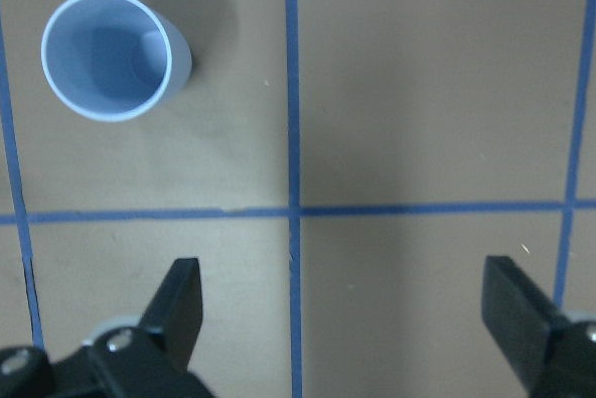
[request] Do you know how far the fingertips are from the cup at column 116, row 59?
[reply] 0.286 m
